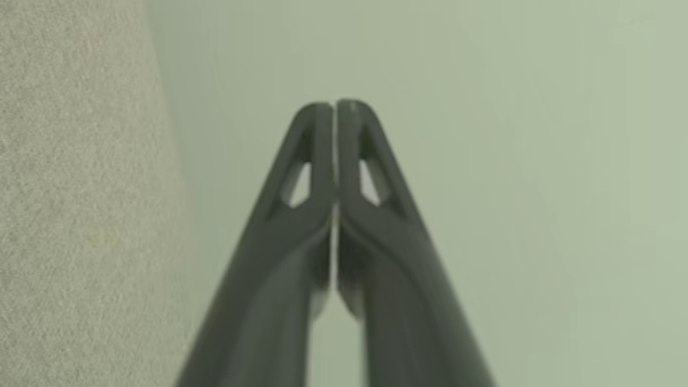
Need depth of the spot at pixel [328, 44] from the camera. Give it in inches. Answer: Roughly 30.9 inches.
Need depth of the spot at pixel [97, 265] from the camera. Give it in inches. Answer: Roughly 13.4 inches.
Need depth of the spot at pixel [23, 105] from the camera. Give it in inches. Answer: Roughly 10.2 inches.
Need depth of the spot at pixel [427, 16] from the camera. Give it in inches. Answer: Roughly 29.3 inches.
Need depth of the spot at pixel [173, 200] from the camera. Give it in inches. Answer: Roughly 19.0 inches.
Need depth of the spot at pixel [582, 165] from the camera. Give it in inches. Answer: Roughly 34.1 inches.
